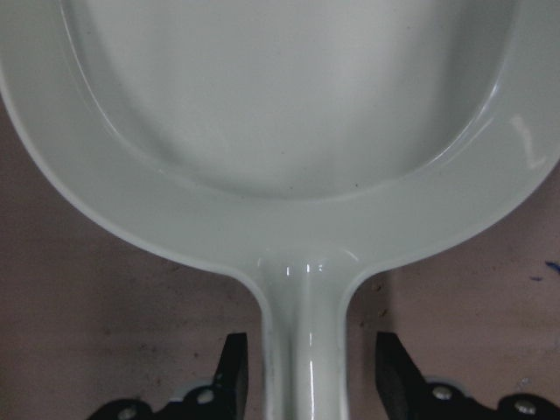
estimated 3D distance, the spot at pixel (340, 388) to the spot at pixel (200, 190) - 11 centimetres
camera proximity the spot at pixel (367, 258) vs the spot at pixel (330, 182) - the spot at pixel (367, 258)
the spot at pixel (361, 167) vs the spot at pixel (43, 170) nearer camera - the spot at pixel (43, 170)
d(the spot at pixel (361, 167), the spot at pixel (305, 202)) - 3 centimetres
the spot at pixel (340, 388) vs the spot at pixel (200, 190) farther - the spot at pixel (200, 190)
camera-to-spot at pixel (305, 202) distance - 20 centimetres
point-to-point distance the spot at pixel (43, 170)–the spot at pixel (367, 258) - 12 centimetres
